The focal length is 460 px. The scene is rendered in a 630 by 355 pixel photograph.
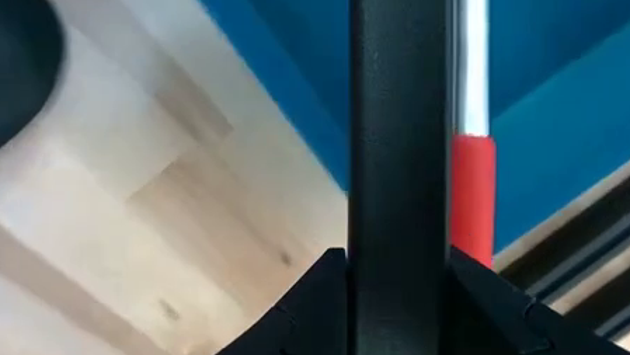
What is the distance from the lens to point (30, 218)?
0.20 metres

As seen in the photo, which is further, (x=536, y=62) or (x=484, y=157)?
(x=536, y=62)

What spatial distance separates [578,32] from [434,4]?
155 mm

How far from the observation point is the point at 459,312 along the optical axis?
0.267 ft

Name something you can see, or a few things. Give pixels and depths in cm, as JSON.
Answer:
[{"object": "black utensil handle", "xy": [399, 112], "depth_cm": 8.3}]

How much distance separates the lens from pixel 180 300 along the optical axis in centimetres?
21.9

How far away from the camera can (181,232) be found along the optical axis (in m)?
0.21

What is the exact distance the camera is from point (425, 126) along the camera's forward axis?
8.2 centimetres

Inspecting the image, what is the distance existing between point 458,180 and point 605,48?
4.80 inches

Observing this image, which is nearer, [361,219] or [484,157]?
[361,219]

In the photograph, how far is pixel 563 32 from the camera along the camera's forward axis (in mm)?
197

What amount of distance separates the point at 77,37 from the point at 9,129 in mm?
42

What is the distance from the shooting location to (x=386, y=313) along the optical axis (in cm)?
8.5

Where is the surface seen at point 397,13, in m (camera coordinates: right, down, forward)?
(0.015, -0.029, 0.082)

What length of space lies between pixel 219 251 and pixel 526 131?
0.15m

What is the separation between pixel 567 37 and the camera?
0.20 metres

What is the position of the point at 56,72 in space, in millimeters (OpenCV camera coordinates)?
(-95, -39, 177)

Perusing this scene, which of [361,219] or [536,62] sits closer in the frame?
[361,219]
